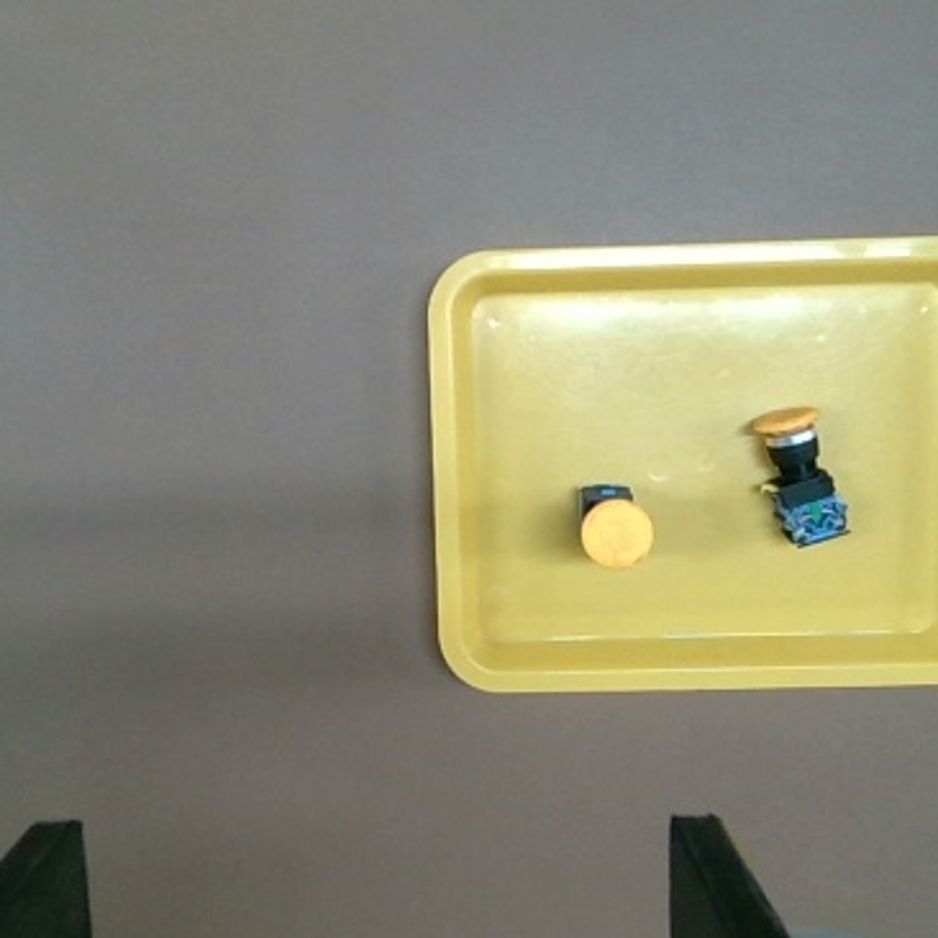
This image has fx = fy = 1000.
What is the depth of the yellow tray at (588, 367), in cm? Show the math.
Real span ≈ 26.1 cm
Edge pixels: (717, 247), (729, 688)
Span in the image = √((729 - 717)² + (688 - 247)²) = 441 px
Depth = focal length × real span / span in the image = 1000 × 26.1 / 441 = 59.2 cm
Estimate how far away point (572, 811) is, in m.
0.639
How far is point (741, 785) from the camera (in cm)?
63.1
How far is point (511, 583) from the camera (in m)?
0.622
